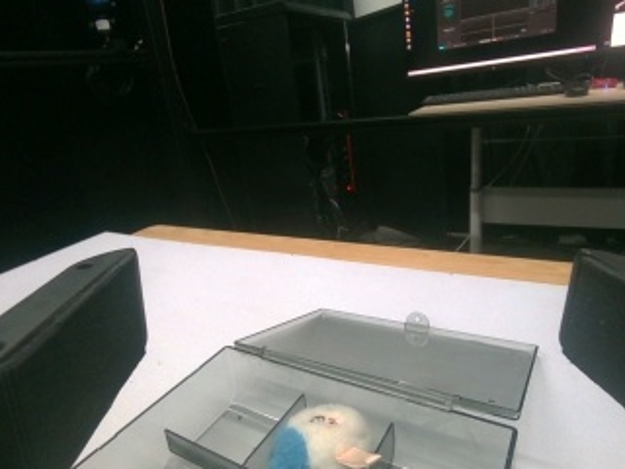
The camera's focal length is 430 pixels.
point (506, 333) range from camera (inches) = 13.2
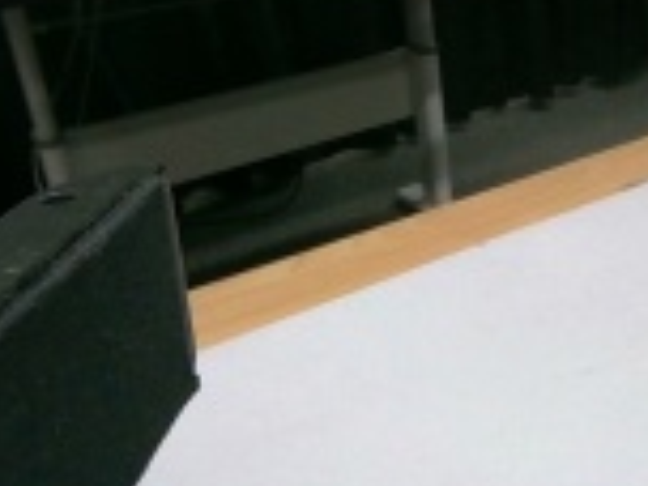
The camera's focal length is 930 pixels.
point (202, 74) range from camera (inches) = 87.5
